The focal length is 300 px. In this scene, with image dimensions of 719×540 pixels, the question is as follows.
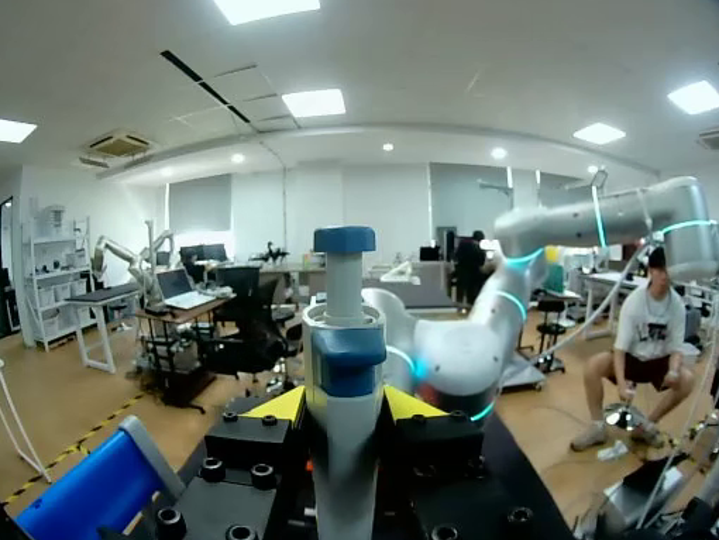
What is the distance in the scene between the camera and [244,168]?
16.079ft

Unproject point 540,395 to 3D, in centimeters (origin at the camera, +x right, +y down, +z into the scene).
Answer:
(142.6, 95.9, 187.3)

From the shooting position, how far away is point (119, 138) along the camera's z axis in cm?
250.5

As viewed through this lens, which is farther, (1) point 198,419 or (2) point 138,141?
(2) point 138,141

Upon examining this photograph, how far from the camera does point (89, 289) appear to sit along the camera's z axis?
10.490ft

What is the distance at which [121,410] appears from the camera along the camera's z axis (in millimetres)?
1525

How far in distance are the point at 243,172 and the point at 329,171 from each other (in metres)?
1.65

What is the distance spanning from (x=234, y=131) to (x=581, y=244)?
3.99 m

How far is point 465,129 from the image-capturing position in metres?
3.49

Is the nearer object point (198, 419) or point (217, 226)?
point (198, 419)

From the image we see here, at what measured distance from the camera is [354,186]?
5.13 m

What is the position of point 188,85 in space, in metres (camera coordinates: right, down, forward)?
(-1.485, -1.662, 1.959)

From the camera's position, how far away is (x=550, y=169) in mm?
4861

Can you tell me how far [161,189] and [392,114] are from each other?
4.93 metres

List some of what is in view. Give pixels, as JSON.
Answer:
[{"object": "pipette", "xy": [346, 333]}]

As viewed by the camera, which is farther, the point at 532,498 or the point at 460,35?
the point at 460,35

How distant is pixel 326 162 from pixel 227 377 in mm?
3965

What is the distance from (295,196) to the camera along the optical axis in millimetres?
5154
